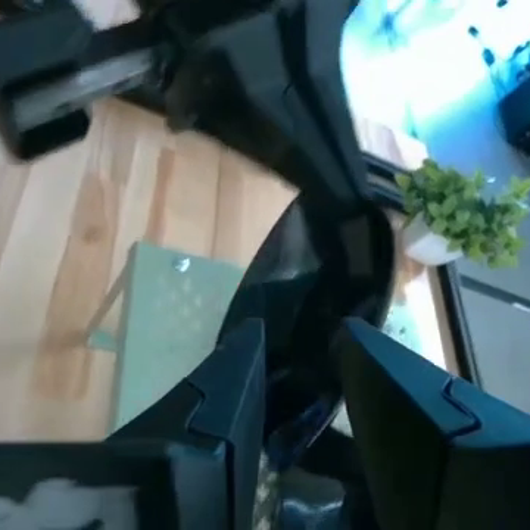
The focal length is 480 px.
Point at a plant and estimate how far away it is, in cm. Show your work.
Pixel: (473, 218)
Endpoints: (405, 204), (518, 223)
Span in the image = √((518 − 405)² + (223 − 204)²) = 115 px
Physical span ≈ 14.0 cm
Distance from the camera = focal length × physical span ÷ span in the image = 480 × 14.0 ÷ 115 = 58.4 cm
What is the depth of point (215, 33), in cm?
14.4
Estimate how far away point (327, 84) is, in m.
0.166
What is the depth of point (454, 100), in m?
3.238
